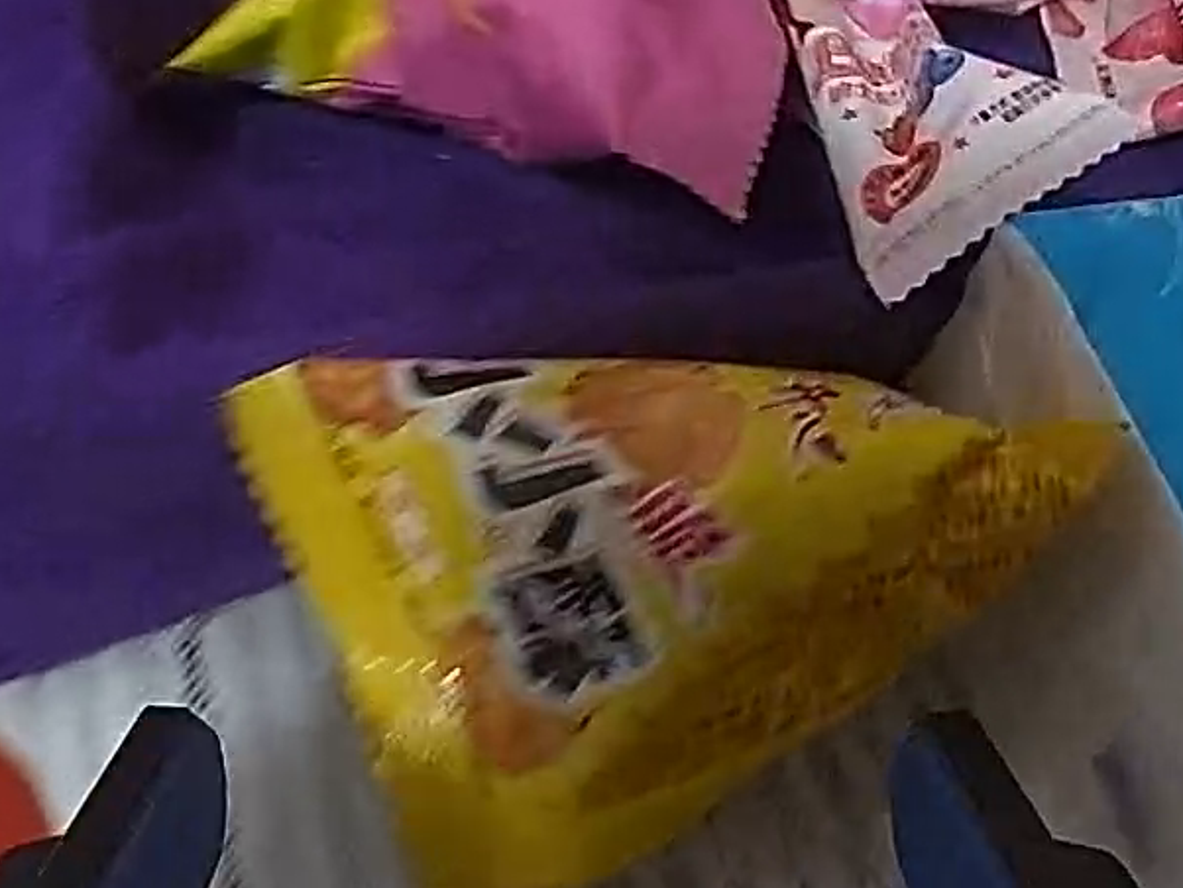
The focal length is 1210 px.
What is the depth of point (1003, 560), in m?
0.12
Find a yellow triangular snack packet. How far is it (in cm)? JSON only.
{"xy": [641, 608], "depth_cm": 11.9}
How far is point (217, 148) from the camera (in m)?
0.17
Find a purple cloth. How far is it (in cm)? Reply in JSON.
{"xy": [111, 313], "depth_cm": 13.5}
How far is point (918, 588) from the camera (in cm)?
11.8
